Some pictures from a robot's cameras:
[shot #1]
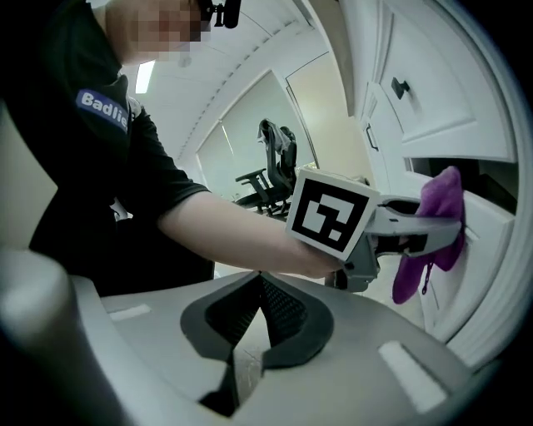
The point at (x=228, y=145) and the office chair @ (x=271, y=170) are 2.23 m apart.
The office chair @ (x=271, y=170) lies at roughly 1.15 m from the camera.
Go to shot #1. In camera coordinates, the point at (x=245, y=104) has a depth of 2.14 m.
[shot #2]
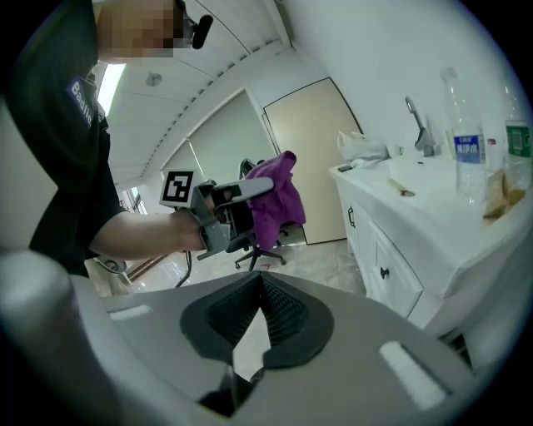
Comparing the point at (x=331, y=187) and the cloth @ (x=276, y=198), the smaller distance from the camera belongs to the cloth @ (x=276, y=198).
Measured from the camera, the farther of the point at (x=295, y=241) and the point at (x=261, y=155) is the point at (x=261, y=155).
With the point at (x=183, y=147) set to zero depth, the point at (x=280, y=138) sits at -1.22 m.
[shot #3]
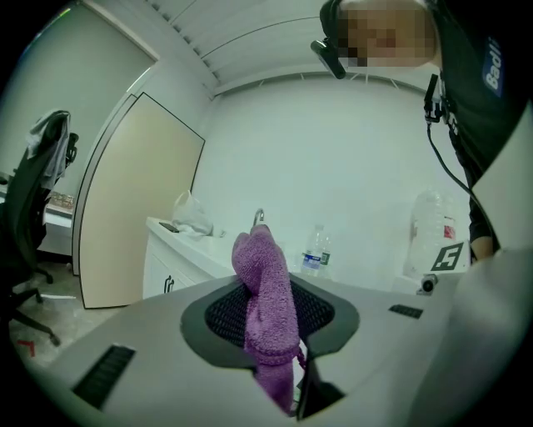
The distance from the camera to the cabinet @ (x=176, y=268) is 0.46 m.
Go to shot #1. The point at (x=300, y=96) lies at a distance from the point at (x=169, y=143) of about 3.97 m.
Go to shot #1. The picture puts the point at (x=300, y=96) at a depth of 1.13 m.
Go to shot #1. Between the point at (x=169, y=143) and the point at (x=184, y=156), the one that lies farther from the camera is the point at (x=184, y=156).
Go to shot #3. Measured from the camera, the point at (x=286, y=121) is 0.96 m away.
